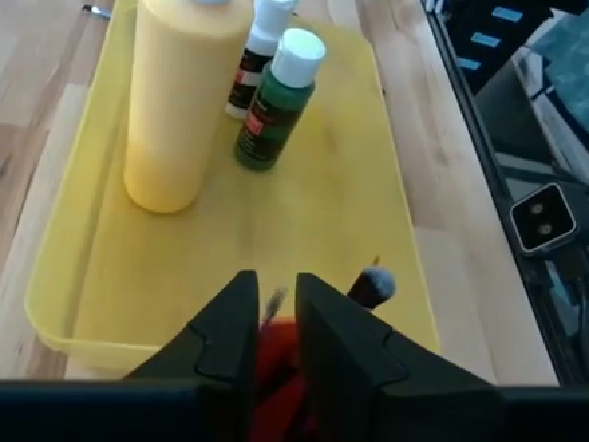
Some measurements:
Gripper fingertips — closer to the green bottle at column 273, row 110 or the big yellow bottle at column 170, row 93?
big yellow bottle

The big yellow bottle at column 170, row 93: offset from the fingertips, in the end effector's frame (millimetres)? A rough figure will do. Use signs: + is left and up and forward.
(41, 44, 108)

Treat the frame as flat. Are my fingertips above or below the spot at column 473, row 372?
above

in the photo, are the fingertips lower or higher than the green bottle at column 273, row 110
lower

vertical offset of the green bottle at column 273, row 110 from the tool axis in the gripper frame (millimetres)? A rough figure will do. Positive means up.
29

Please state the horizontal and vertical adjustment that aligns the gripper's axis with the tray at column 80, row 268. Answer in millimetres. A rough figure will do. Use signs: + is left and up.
(100, -54)

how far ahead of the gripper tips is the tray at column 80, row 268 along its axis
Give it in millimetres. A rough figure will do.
128

